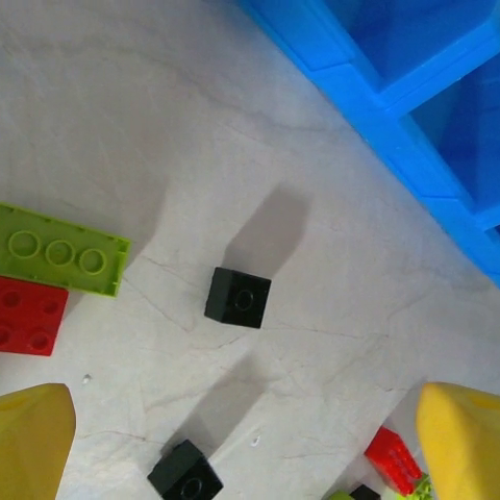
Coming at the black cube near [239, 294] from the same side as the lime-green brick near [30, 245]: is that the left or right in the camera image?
left
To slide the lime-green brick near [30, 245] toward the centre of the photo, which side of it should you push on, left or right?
left
